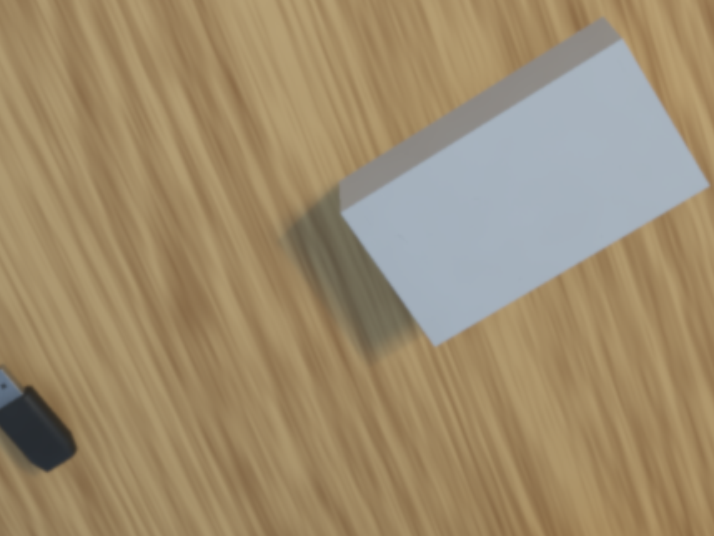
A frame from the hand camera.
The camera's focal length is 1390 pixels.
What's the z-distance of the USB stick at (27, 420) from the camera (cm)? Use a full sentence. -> The camera is separated from the USB stick at (27, 420) by 47.3 cm.
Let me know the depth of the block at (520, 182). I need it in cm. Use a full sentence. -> Along the camera's viewing axis, the block at (520, 182) is 42.3 cm out.
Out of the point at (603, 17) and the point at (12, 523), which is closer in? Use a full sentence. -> Of the point at (603, 17) and the point at (12, 523), the camera is closer to the point at (603, 17).
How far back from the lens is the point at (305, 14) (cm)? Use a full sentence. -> The distance from the camera to the point at (305, 14) is 43.0 cm.
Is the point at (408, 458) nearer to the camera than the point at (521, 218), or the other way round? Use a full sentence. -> Of the point at (408, 458) and the point at (521, 218), the one nearer the lens is the point at (521, 218).
